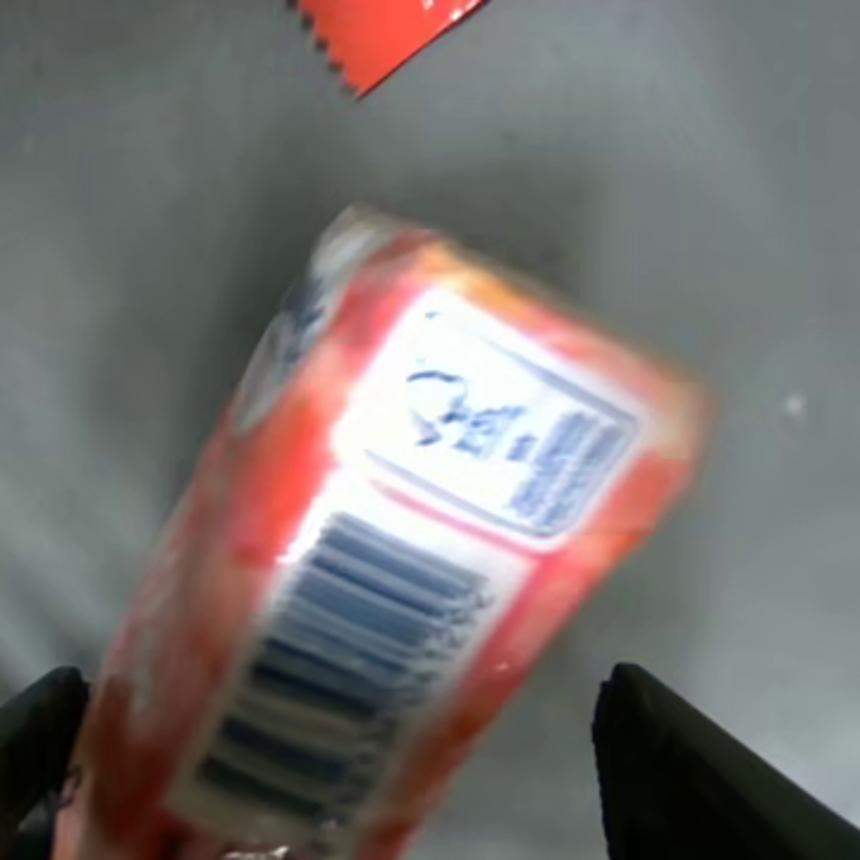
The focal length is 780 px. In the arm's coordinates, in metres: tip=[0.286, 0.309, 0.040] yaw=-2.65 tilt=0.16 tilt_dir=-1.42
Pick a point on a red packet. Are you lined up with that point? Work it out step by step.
Red packet: at (383, 37)
Where the gripper would land: (342, 706)
Gap right in the picture ≈ 0.004 m
Gap up in the picture ≈ 0.078 m
Picture right, in the arm's axes = (cos(yaw), sin(yaw)) = (cos(-2.65), sin(-2.65)) = (-0.882, -0.472)
Picture up, in the arm's axes = (-sin(yaw), cos(yaw)) = (0.472, -0.882)
Move = gap right × picture right + gap up × picture up = 0.004 × (-0.882, -0.472) + 0.078 × (0.472, -0.882) = (0.033, -0.071) m
New position = tip + move = (0.286, 0.309) + (0.033, -0.071) = (0.319, 0.238) m
Distance to move = √(0.033² + (-0.071)²) = 0.078 m
Lined up (within 0.02 m)? 0.078 ≥ 0.02, so no
